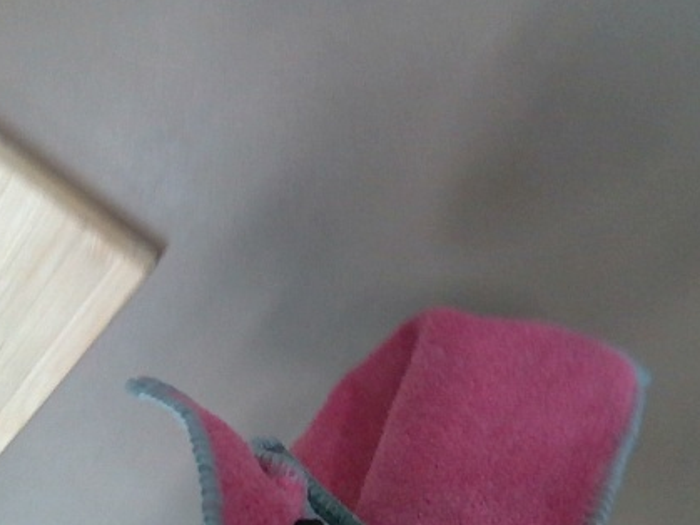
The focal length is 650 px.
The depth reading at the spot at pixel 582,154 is 32cm.
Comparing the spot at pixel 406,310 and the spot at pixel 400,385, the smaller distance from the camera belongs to the spot at pixel 400,385.
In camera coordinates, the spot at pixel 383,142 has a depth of 32cm.
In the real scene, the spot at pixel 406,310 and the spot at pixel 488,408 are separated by 13cm, point to point.
